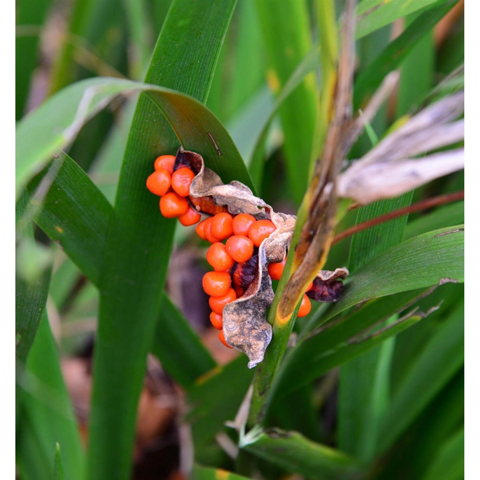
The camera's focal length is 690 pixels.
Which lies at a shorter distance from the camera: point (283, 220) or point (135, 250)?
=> point (283, 220)
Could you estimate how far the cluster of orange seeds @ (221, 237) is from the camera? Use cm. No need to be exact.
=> 19
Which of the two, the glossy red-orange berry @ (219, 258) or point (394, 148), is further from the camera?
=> glossy red-orange berry @ (219, 258)
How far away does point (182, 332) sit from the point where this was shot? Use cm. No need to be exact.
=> 26
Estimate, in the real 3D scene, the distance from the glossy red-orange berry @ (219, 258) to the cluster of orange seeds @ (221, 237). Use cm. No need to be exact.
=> 1
